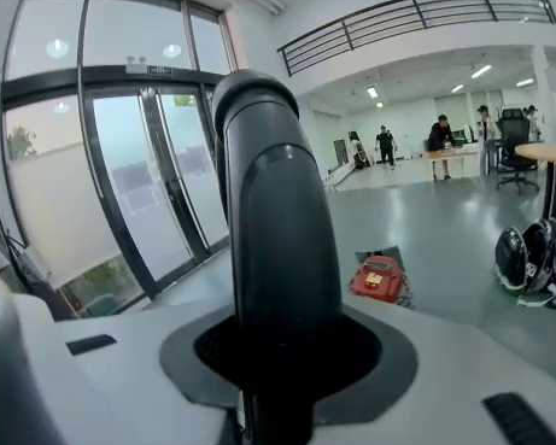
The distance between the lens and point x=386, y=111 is 5.87 m.
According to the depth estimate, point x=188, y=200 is 2.37 m from the camera.
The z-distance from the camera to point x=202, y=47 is 2.25 m.
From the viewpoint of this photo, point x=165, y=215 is 2.16 m away.
